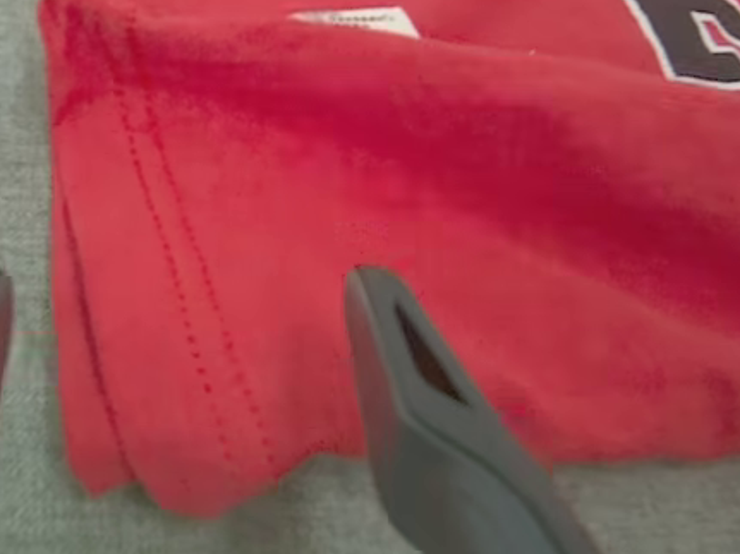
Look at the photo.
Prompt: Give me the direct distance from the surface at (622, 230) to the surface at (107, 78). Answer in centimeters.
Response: 9.4 cm

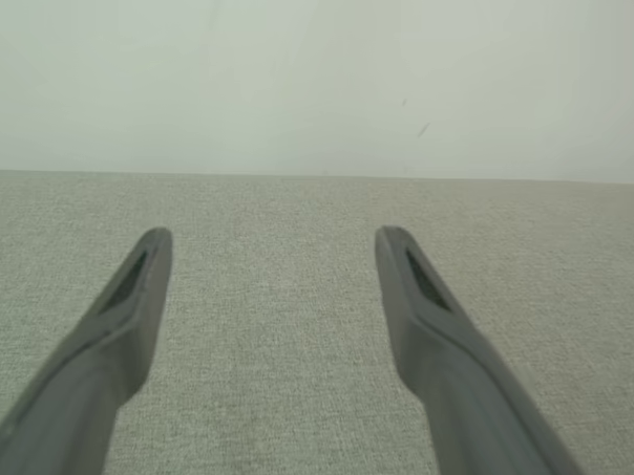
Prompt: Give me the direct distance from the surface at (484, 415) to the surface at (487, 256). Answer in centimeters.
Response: 29.4 cm

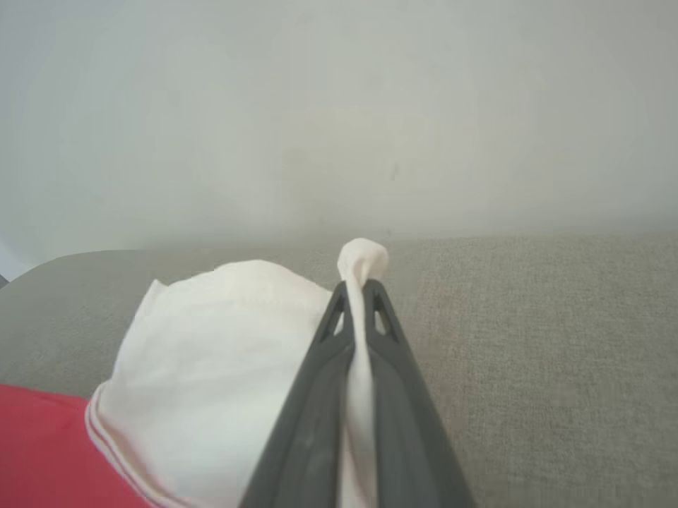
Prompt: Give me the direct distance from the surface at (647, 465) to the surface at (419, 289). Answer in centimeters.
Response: 11.9 cm

